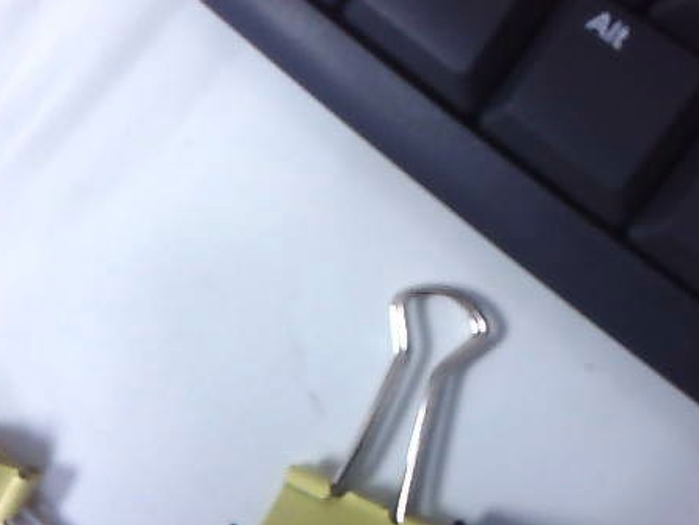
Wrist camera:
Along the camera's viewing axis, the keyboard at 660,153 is eight centimetres out.
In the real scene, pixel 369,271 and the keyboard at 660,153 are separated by five centimetres, point to point.
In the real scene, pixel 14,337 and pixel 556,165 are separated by nine centimetres, point to point.
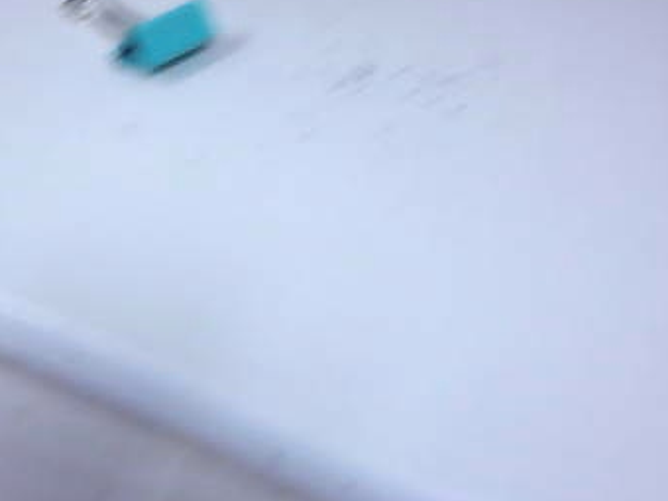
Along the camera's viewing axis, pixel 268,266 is twenty centimetres out.
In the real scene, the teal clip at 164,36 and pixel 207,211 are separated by six centimetres, point to point.
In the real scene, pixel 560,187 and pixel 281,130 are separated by seven centimetres, point to point.
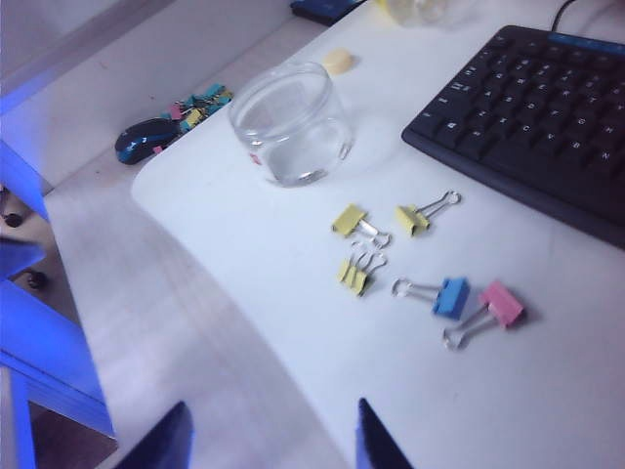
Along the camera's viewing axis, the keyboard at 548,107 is thirty-two centimetres out.
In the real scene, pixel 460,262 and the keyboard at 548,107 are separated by thirteen centimetres, point to point.
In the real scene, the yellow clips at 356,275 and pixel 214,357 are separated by sixteen centimetres, point to point.
